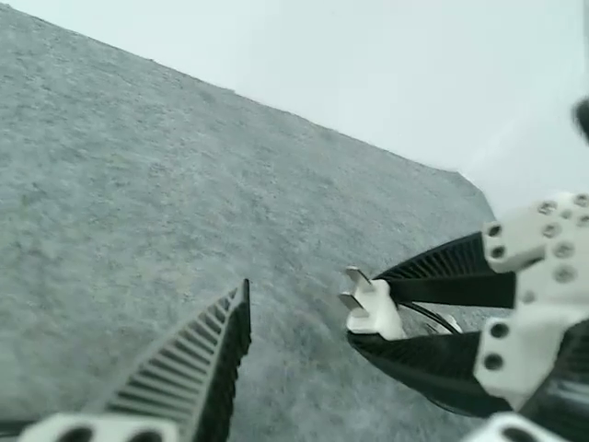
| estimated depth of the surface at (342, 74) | 0.528 m |
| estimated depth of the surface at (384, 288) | 0.177 m |
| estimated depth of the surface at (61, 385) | 0.185 m |
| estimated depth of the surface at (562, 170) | 0.632 m |
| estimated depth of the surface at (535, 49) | 0.616 m |
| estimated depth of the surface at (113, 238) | 0.254 m |
